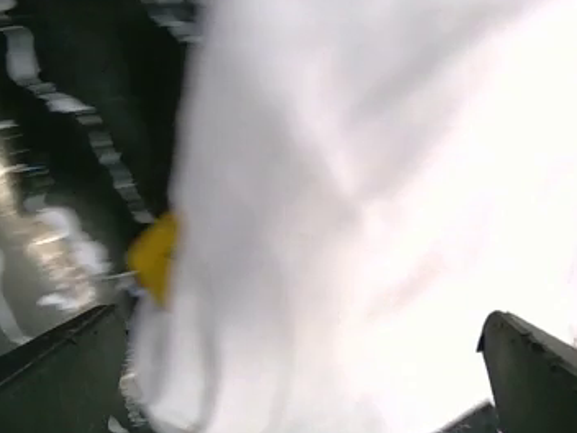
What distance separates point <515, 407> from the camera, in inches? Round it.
5 in
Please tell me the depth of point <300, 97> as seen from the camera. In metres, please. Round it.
0.18 m
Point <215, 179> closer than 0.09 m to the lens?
No
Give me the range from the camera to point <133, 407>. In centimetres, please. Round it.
25 cm
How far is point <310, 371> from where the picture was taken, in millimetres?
207 mm
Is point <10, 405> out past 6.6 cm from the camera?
Yes
